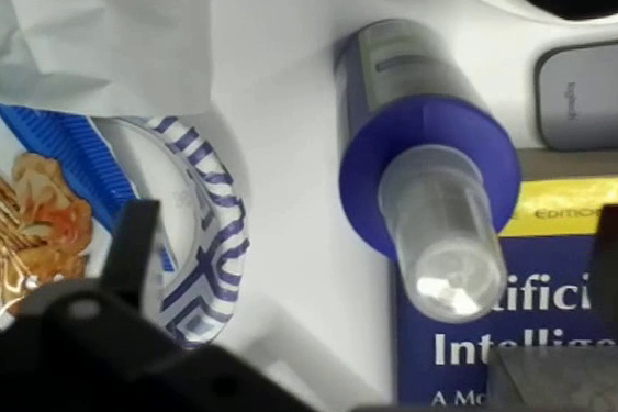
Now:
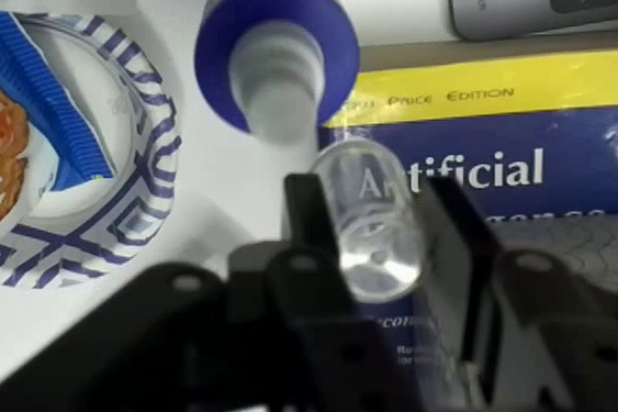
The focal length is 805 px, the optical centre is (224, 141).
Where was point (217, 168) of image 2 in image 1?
[284, 268]
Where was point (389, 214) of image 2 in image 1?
moved
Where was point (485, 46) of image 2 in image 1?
[574, 157]
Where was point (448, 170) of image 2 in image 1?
[532, 289]
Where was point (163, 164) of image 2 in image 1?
[228, 267]
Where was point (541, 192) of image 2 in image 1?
out of view
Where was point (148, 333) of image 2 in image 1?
on the gripper
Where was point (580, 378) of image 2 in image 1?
on the gripper
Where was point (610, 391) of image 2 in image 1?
on the gripper
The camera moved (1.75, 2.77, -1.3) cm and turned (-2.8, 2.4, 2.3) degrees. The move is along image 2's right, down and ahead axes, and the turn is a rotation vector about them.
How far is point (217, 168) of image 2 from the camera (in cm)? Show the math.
Match in image 1: (284, 268)
Lens distortion: small
Without the rotation = (284, 268) rotated by (2.8, -2.4, -2.3) degrees = (254, 226)
Disparity in y = 226 − 168 = 58 px
Pixels from centre = 226 − 141 = 85 px
Depth = (focal length × move down − pixels from centre × move ahead) / disparity = (805 × 2.77 − 85 × (-1.3)) / 58 = (2229.85 − (-110.5)) / 58 = 2340.35 / 58 = 40.4 cm
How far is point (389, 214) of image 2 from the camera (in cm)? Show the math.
Match in image 1: it moved, so can't triangulate
Depth by eye ≈ 16.2 cm
